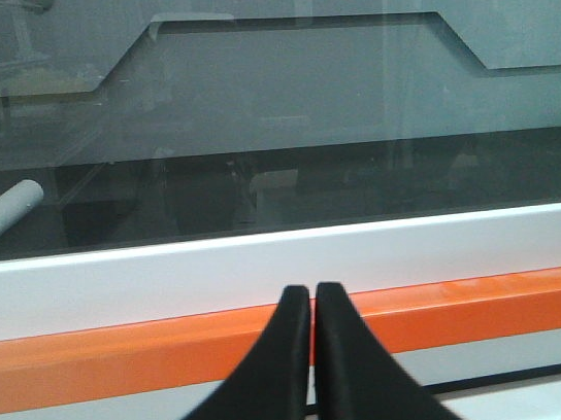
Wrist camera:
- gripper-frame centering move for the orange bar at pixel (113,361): Left: 8.7 cm; down: 8.4 cm.
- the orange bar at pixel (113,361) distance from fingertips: 14.8 cm.
